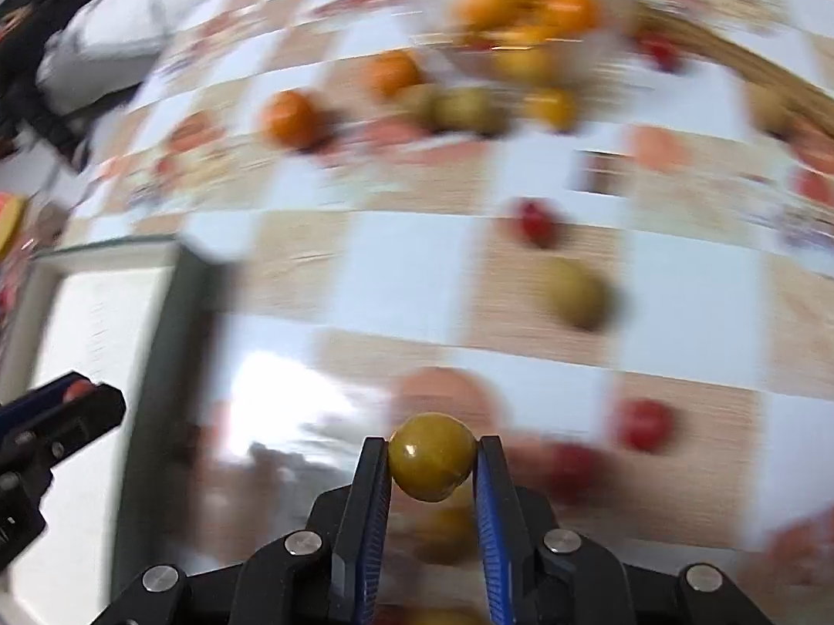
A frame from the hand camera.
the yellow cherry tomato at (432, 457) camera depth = 0.108 meters
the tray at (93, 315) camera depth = 0.277 meters
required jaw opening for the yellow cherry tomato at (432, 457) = 0.022 meters
